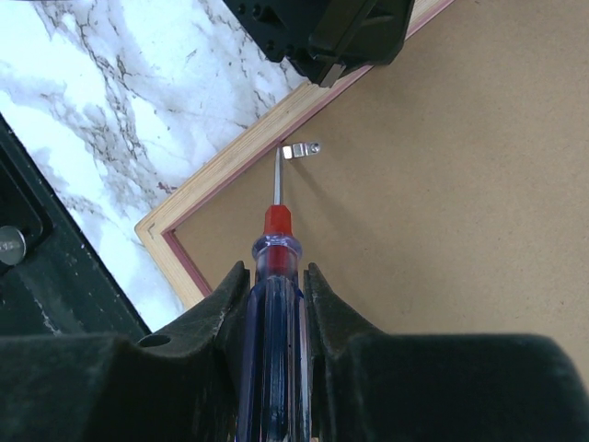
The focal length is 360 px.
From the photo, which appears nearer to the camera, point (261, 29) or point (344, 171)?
point (261, 29)

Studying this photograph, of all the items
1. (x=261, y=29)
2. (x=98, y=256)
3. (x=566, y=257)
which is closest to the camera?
(x=261, y=29)

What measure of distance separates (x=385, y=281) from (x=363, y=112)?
0.10m

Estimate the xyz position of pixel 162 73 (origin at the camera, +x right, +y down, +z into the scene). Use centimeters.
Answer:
(-9.0, -10.0, 23.9)

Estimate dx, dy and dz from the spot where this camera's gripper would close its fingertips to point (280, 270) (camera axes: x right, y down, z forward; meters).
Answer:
(0.000, -0.003, -0.021)

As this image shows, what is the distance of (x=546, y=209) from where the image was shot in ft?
0.60

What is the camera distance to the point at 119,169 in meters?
0.25

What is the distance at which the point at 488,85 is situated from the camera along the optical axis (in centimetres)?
18.5

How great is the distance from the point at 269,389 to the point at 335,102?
6.25 inches

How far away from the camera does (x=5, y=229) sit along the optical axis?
270 mm

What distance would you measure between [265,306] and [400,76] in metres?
0.15

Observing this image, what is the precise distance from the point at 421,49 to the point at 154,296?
23.1 cm

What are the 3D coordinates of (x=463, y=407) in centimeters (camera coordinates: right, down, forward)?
(1.4, 1.5, 3.0)

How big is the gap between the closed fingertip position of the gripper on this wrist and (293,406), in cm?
6.0

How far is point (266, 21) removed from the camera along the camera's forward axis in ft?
0.38

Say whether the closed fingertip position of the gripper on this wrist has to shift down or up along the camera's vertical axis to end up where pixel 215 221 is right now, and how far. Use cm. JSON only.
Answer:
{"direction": "up", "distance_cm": 2.1}

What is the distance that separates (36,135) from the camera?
26.7 centimetres

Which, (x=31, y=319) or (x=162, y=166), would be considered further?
(x=31, y=319)

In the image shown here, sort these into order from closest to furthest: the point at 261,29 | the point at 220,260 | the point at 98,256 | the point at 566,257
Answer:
the point at 261,29 → the point at 566,257 → the point at 220,260 → the point at 98,256

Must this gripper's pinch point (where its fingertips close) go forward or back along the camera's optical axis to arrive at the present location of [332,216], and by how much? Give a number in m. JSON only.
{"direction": "forward", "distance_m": 0.061}

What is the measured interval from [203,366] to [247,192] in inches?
6.92

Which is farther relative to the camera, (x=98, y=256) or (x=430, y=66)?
(x=98, y=256)

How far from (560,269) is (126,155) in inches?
10.76

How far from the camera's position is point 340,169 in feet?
0.68

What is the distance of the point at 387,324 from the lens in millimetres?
207

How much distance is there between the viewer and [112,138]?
25.2 centimetres

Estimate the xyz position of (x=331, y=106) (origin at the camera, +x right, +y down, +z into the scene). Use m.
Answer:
(0.020, -0.067, 0.205)
